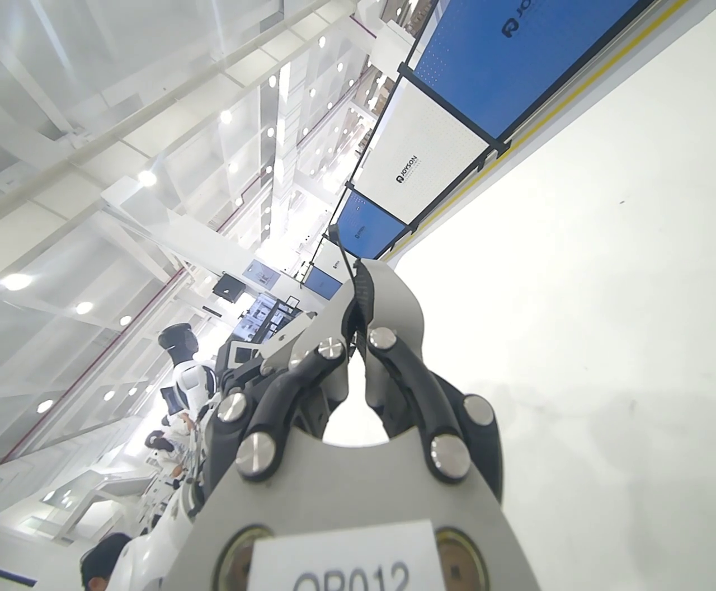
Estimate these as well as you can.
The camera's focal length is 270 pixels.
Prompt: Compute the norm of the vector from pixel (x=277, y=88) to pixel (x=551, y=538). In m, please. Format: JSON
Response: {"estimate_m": 7.39}

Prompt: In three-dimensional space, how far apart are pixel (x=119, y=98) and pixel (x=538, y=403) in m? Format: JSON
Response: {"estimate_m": 5.95}

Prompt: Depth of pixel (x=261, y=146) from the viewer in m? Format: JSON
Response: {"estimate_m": 6.22}

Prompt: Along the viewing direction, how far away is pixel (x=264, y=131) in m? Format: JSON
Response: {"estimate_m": 6.06}

